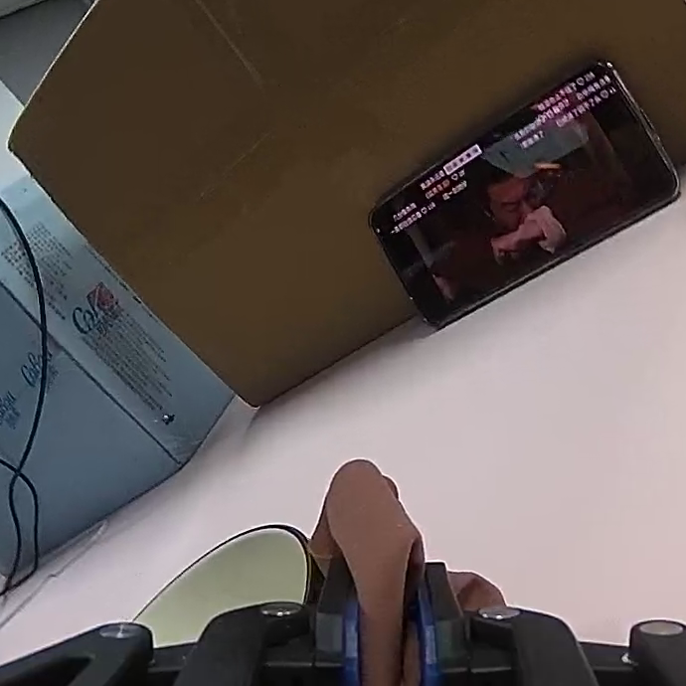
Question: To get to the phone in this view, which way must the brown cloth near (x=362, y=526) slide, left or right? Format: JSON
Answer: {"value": "right"}

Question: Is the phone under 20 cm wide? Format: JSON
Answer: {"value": true}

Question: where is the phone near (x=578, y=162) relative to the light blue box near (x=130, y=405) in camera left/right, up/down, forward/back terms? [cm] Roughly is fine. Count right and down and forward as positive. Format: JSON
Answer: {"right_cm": 31, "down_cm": -12, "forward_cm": -25}

